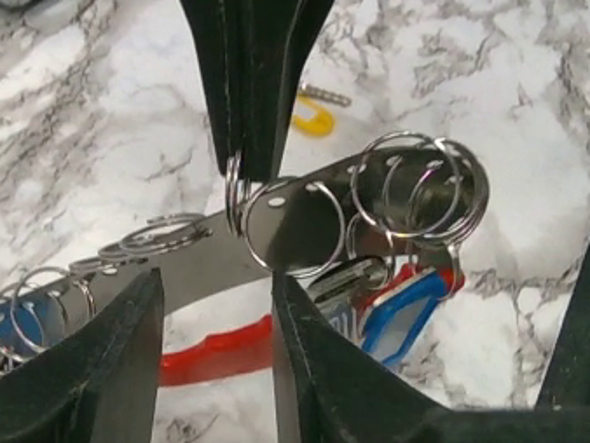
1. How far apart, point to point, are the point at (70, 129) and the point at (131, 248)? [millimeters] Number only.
185
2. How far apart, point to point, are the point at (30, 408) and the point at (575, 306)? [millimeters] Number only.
297
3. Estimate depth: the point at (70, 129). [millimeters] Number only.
331
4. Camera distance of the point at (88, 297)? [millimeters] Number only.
170
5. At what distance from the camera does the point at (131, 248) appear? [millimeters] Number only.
168
